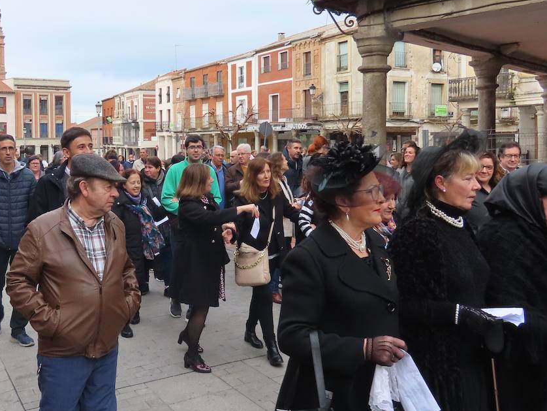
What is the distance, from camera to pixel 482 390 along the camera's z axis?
2660 millimetres

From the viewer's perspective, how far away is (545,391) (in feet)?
9.03

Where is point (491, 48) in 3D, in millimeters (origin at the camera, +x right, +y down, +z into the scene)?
(4039, -2940, 10661)

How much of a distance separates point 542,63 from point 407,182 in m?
11.0

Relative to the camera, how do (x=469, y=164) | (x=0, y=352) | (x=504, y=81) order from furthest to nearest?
(x=504, y=81) > (x=0, y=352) > (x=469, y=164)

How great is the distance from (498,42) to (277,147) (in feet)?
113

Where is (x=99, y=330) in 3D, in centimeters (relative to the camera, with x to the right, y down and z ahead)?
(-90, 65, 288)

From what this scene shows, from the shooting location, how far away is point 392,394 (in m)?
2.34

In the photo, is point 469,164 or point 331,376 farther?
point 469,164

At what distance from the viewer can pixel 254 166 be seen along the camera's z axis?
205 inches

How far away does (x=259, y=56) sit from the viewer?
146 feet

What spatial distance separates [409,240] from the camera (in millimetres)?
2578

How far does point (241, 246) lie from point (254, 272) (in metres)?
0.26

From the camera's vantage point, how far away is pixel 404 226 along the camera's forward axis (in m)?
2.66

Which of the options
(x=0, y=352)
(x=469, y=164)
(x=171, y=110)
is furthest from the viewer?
(x=171, y=110)

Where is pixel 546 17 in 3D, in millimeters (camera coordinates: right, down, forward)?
(3986, -2769, 8441)

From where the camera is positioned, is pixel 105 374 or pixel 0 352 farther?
pixel 0 352

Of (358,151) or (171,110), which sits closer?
(358,151)

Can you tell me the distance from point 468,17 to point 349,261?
22.9ft

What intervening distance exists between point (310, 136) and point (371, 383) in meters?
38.9

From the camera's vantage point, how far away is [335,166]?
93.1 inches

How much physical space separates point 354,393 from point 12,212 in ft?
14.1

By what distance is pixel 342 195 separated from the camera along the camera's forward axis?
238cm
